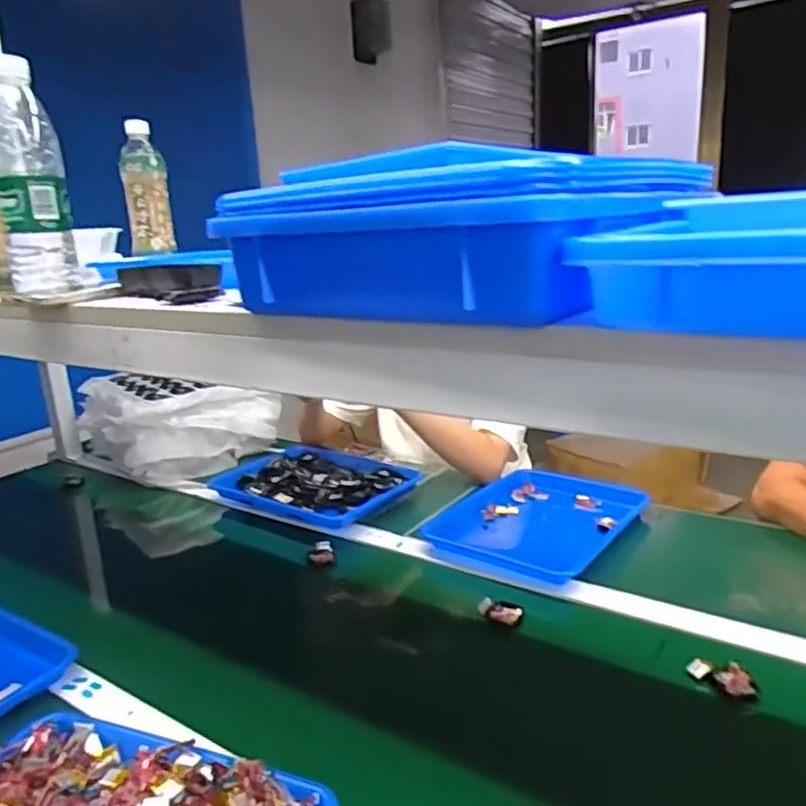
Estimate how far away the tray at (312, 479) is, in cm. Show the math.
Edges: (209, 487), (420, 473)
Real span ~ 38.4 cm
Span in pixels = sqrt((420 - 209)**2 + (487 - 473)**2) = 211 px
Focal length ~ 660 px
Depth = focal length * real span / span in pixels = 660 * 38.4 / 211 = 120.1 cm
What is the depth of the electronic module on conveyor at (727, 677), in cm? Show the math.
Edges: (689, 662), (758, 695)
Real span ~ 7.9 cm
Span in pixels = sqrt((758 - 689)**2 + (695 - 662)**2) = 76 px
Depth = focal length * real span / span in pixels = 660 * 7.9 / 76 = 68.6 cm
